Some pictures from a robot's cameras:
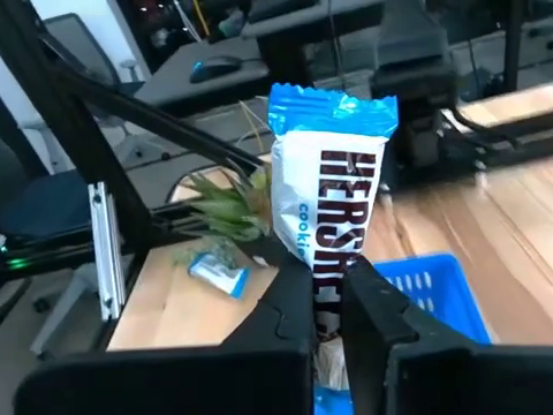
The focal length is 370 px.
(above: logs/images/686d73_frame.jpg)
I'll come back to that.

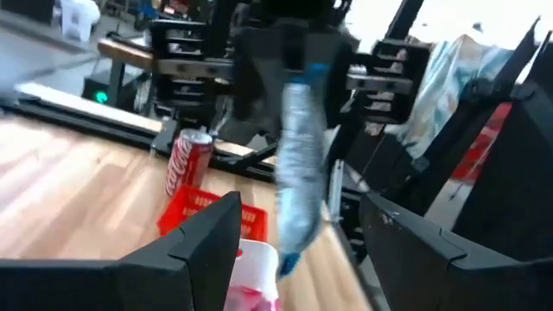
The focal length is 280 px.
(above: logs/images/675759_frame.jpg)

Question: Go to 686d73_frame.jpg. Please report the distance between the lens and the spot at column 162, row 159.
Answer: Estimated at 287.8cm.

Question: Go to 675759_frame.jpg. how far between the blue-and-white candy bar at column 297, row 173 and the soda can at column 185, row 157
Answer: It comes to 37.0cm.

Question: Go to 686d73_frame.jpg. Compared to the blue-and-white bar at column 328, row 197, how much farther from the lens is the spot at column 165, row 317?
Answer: Depth difference is 29.9cm.

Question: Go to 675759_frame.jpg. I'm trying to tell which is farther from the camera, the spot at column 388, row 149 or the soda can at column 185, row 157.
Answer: The spot at column 388, row 149 is further away.

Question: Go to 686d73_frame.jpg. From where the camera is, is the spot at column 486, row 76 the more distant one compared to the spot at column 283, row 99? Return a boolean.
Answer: true

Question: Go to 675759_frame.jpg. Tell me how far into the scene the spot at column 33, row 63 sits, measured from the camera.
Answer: The camera is 304.8cm from the spot at column 33, row 63.

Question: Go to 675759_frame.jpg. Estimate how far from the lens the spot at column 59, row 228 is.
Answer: Around 36.9cm.

